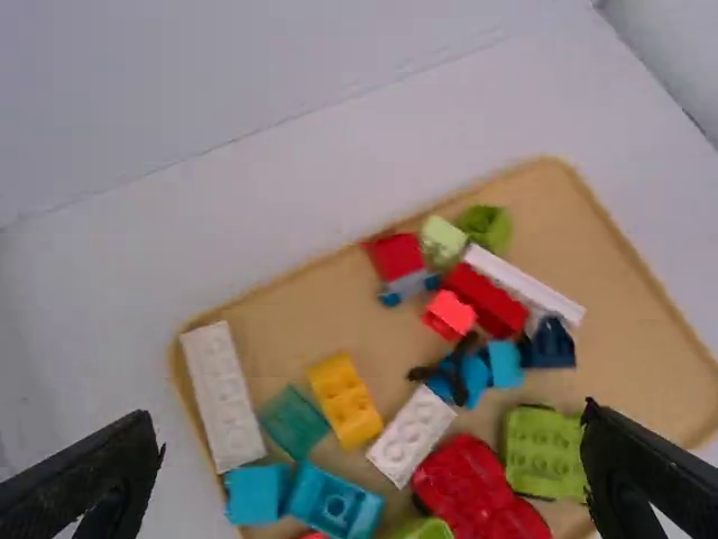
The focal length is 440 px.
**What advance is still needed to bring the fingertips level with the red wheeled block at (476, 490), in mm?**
124 mm

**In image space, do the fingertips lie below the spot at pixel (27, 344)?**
yes

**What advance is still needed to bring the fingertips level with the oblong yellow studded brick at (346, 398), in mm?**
162 mm

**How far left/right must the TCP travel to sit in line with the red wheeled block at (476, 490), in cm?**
right by 7.0 cm

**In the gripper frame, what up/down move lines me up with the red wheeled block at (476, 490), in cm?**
down by 18.0 cm

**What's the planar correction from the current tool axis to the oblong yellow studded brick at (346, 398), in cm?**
left by 1.6 cm and down by 13.6 cm

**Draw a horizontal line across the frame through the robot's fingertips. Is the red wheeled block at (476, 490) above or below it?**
below

